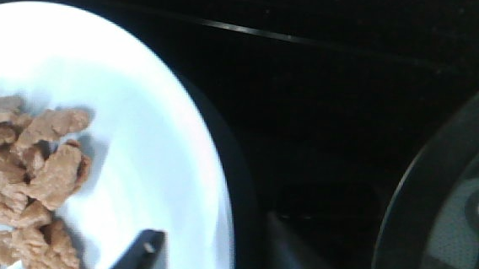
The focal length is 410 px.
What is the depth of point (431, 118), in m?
0.136
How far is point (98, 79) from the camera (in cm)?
16.1
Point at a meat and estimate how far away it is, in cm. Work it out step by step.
Pixel: (52, 124)
Opposite edges: (22, 131), (88, 116)
Span in the image = sqrt((88 - 22)^2 + (131 - 116)^2) = 68 px
Actual span ≈ 2.9 cm
Distance = focal length * actual span / span in the image = 410 * 2.9 / 68 = 17.5 cm
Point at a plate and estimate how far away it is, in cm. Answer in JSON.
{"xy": [56, 56], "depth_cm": 16.8}
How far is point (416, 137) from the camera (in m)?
0.137
